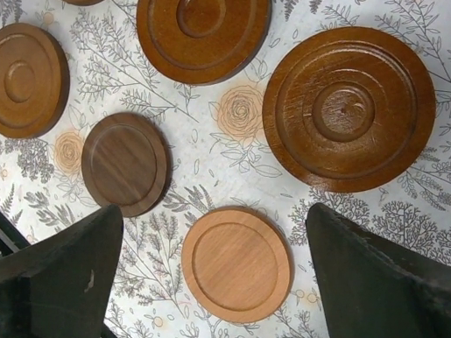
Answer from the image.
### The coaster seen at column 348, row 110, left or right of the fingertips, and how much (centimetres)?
8.9 cm to the right.

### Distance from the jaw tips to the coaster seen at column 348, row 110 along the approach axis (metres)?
0.109 m.

